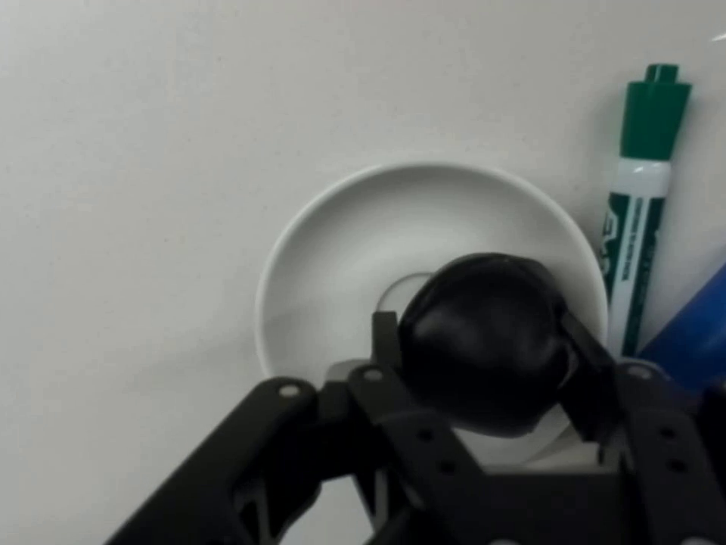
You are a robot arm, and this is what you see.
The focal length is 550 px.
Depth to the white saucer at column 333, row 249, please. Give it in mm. The depth is 189 millimeters.
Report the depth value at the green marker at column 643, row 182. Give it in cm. 16.8 centimeters from the camera.
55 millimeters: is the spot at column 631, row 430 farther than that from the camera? yes
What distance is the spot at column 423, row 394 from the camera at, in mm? 156 millimeters, roughly.
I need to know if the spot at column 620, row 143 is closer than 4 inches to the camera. no
